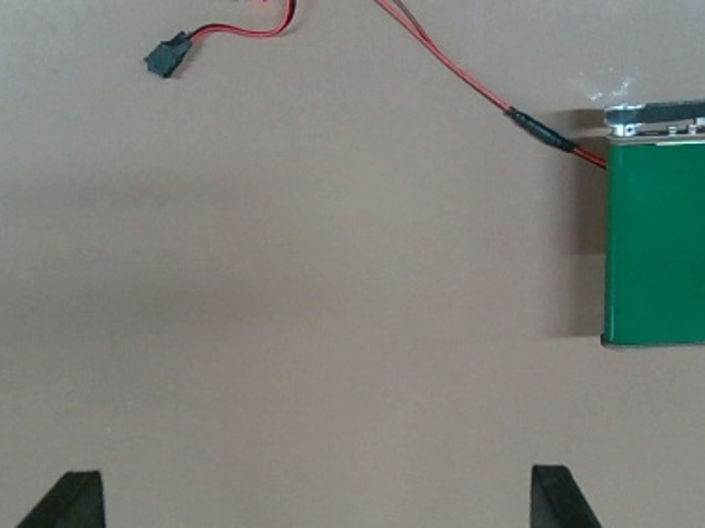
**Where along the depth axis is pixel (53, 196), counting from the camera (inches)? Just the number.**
23.4

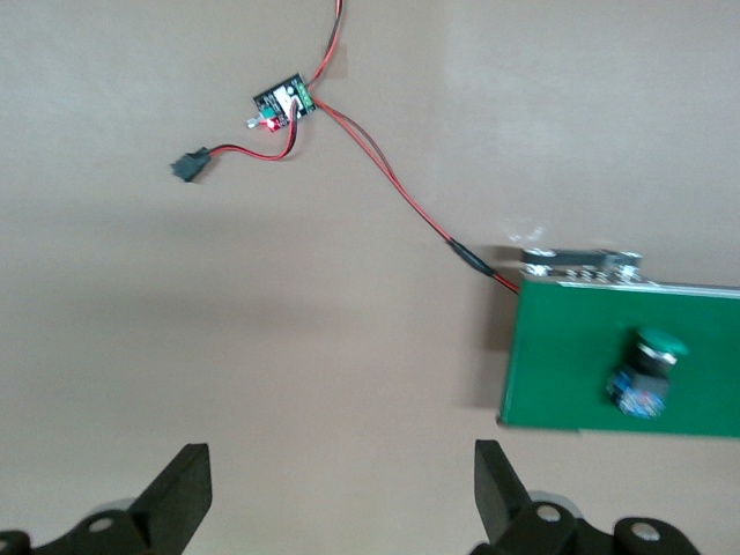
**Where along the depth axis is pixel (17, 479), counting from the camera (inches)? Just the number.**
21.1

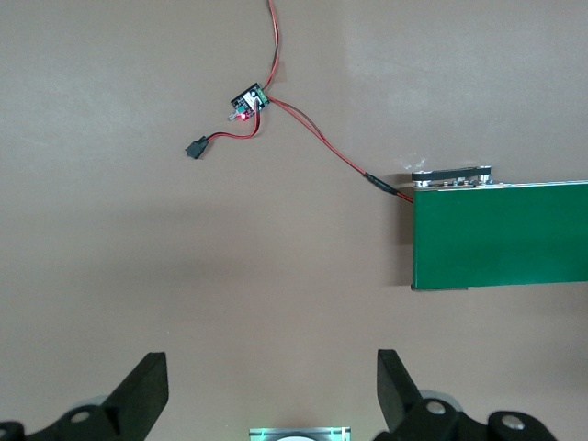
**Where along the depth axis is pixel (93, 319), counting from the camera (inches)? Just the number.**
25.1

